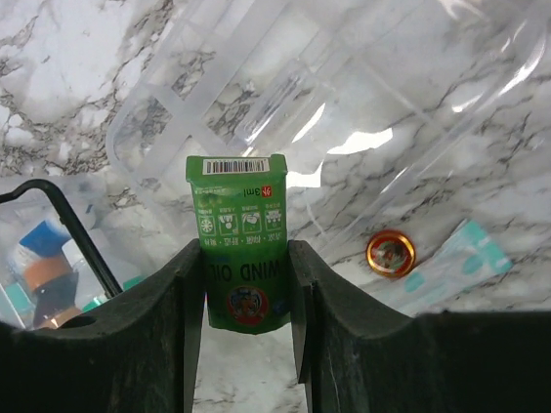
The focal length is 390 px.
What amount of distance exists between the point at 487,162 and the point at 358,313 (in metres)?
0.148

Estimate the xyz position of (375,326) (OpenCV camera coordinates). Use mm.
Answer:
(18, 22, 70)

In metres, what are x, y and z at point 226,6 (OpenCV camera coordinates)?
(-0.030, -0.121, 0.229)

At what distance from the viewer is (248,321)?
0.133 metres

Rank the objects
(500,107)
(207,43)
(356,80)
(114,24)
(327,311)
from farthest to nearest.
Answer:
(114,24) > (207,43) > (356,80) > (500,107) > (327,311)

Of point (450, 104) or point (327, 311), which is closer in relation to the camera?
point (327, 311)

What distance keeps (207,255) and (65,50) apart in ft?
0.795

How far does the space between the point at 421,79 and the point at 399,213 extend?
70mm

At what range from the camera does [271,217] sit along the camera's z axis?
0.419ft

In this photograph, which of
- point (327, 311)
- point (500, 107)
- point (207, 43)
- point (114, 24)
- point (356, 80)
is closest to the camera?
point (327, 311)

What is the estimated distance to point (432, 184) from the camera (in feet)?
0.659

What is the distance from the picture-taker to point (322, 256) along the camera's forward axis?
229 mm

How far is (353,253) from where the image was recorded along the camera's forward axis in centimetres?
22.2

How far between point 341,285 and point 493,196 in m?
0.133

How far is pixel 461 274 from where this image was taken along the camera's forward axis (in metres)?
0.194

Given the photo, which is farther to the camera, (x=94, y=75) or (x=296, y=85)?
(x=94, y=75)

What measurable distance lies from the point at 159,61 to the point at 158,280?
0.645 feet

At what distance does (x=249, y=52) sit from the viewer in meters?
0.228

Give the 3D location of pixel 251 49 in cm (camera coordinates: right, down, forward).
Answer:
(-1.4, -9.4, 22.7)

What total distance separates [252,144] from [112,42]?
130 mm

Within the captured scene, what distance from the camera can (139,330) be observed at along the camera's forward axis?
0.222 feet

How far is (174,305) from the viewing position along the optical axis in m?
0.091

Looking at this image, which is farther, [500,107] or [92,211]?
[92,211]
